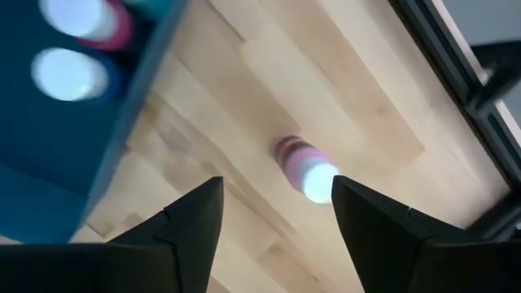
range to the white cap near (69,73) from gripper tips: 0.127 m.
